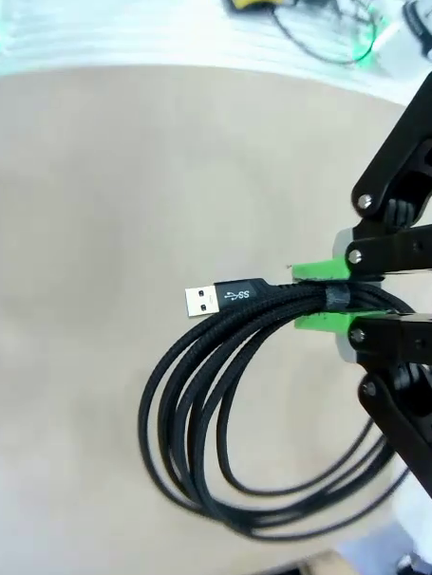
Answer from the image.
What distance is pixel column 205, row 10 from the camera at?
approximately 441 millimetres
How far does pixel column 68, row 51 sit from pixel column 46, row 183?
approximately 301 millimetres
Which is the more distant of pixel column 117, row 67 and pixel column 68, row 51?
pixel column 68, row 51
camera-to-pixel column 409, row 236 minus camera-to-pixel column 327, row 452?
approximately -265 millimetres
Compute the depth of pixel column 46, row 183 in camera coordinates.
approximately 269 millimetres
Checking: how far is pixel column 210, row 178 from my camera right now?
approximately 305 millimetres
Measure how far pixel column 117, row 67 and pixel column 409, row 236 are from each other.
approximately 320 millimetres
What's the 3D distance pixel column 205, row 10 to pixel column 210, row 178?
approximately 390 millimetres
